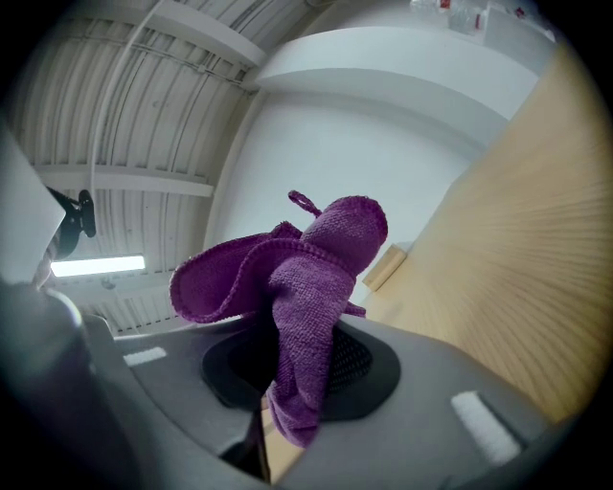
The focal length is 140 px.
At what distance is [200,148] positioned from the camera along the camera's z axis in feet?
4.27

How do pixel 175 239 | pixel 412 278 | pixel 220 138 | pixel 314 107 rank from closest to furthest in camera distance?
pixel 412 278, pixel 314 107, pixel 220 138, pixel 175 239

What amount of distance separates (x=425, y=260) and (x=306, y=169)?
869mm

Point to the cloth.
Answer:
(306, 288)

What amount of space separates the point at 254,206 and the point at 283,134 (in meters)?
0.67

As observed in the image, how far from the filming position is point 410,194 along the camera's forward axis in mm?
603

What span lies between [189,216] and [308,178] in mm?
1817

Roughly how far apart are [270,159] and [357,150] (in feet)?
2.40

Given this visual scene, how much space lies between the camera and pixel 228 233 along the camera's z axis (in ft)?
5.16

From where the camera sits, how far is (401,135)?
1.901 ft

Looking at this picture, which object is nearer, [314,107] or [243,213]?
[314,107]

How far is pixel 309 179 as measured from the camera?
92.5 cm

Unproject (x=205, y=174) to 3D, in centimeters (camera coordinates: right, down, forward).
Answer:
(-126.2, -83.7, 153.9)

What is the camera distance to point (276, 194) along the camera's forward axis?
1.11 m

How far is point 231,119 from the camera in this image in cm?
128.7

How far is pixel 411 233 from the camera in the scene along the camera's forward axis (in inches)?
24.24

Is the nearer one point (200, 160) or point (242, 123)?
point (242, 123)

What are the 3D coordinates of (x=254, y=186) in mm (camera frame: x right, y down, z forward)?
(-468, -502, 1254)
